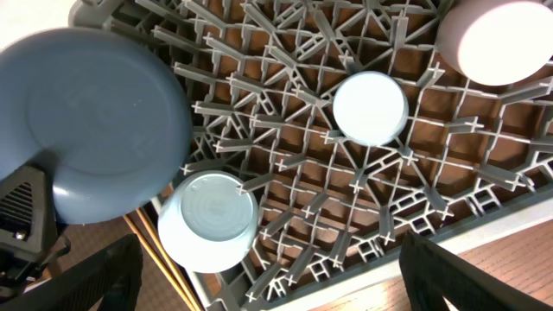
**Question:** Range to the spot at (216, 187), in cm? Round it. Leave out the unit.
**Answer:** 32

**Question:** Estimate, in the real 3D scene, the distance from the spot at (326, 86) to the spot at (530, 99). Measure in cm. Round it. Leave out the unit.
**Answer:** 20

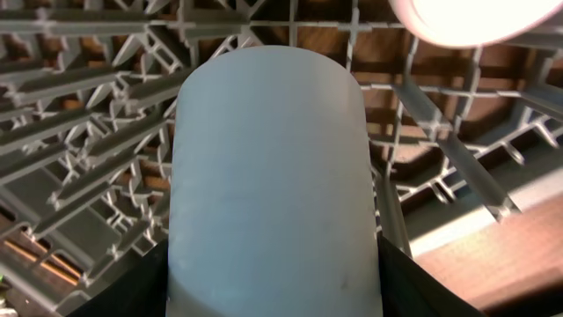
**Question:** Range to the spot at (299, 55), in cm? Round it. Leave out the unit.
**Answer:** 8

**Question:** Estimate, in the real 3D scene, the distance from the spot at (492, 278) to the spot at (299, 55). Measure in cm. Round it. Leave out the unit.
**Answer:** 28

